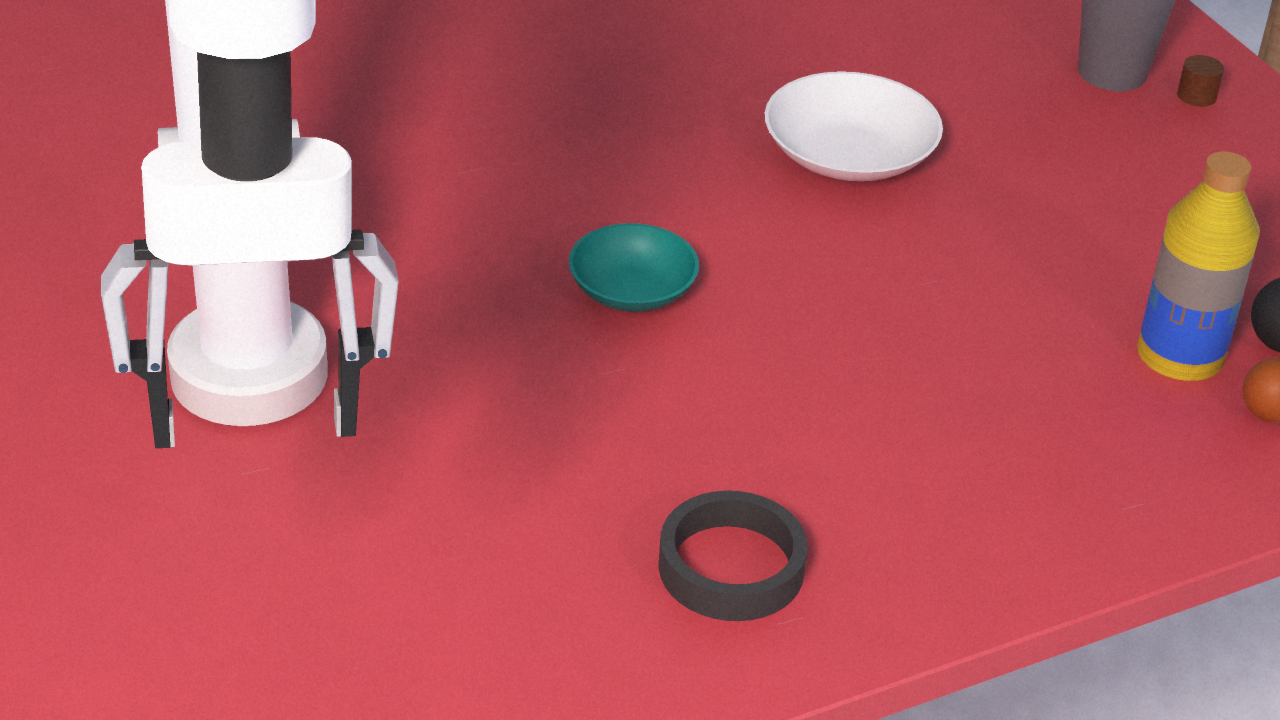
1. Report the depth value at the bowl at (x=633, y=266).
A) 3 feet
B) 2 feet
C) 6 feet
C
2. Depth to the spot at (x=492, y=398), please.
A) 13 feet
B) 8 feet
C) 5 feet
C
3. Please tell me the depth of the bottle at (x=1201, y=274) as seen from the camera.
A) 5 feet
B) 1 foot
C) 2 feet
A
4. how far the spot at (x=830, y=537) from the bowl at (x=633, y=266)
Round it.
1 foot
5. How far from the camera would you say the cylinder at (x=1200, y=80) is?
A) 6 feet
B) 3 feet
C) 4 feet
A
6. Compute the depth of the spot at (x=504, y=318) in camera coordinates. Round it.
5 feet
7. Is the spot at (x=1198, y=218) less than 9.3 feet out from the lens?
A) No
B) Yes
B
